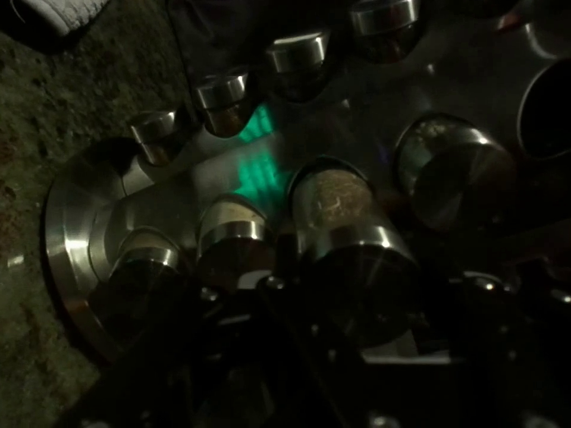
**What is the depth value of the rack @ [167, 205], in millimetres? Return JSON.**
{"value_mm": 257}

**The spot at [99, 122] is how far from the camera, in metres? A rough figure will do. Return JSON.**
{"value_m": 0.36}

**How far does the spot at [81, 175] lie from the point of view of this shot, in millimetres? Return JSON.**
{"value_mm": 292}

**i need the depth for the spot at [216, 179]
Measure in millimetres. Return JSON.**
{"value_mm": 249}

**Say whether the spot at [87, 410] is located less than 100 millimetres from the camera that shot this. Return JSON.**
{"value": true}

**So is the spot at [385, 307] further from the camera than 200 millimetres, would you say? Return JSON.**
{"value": false}

